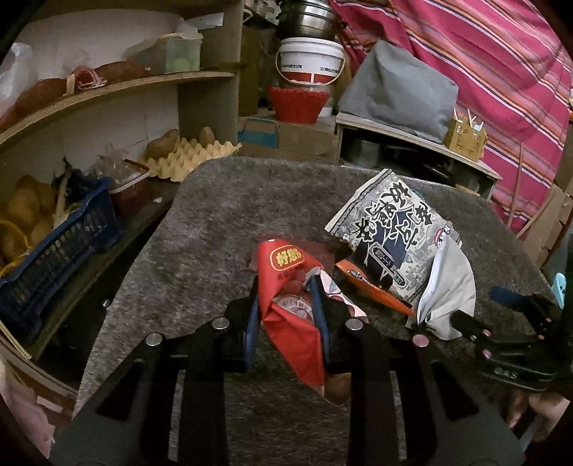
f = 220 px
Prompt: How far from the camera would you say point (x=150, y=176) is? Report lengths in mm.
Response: about 545mm

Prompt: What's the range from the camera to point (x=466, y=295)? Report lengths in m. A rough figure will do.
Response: about 0.15m

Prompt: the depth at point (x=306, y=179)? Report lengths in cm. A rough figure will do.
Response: about 38cm

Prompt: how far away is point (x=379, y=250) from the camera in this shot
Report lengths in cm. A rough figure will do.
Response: about 19cm

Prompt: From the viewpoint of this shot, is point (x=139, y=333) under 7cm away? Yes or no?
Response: no

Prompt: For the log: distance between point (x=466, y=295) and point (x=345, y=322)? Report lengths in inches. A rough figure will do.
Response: about 7in

